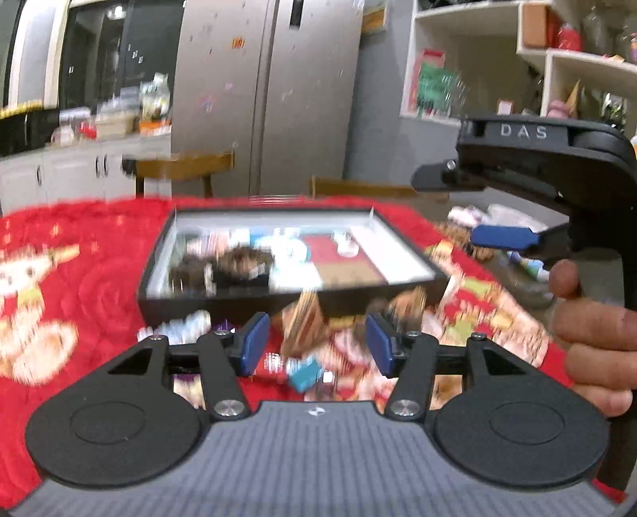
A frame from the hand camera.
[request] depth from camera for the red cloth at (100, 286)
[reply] Roughly 0.28 meters.
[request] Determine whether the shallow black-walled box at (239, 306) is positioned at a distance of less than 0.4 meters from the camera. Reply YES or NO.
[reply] YES.
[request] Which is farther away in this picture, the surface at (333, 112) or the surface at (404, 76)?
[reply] The surface at (333, 112).
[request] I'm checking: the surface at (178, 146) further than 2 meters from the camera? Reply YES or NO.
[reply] NO.
